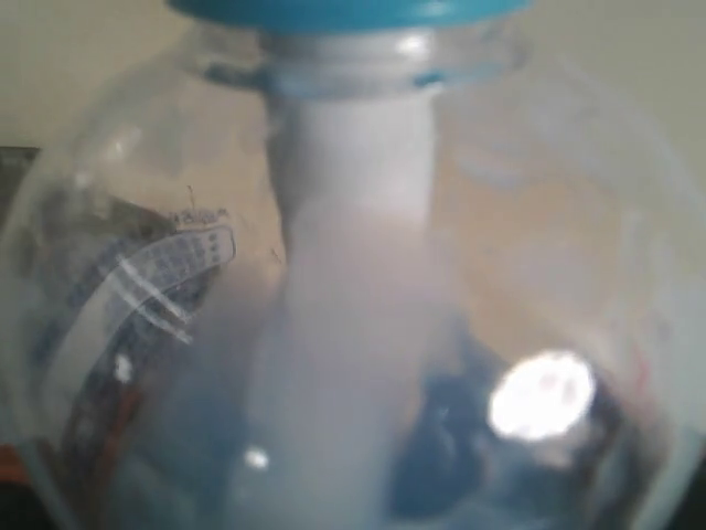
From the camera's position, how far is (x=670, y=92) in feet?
1.224

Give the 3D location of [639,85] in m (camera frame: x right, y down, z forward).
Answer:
(0.201, -0.111, 0.384)

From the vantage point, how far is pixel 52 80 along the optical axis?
41.8 centimetres

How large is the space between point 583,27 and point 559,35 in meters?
0.018

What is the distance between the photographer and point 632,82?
386 millimetres

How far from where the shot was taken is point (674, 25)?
35.1 centimetres

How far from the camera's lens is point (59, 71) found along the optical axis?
1.399 feet

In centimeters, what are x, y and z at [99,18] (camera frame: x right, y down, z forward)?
(-22.3, -20.0, 48.7)

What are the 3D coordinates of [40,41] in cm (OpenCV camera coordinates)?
(-25.4, -16.5, 44.8)

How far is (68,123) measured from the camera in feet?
1.248

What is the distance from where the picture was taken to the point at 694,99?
14.40 inches

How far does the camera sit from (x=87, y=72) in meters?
0.432

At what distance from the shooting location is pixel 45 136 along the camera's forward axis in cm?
37.9
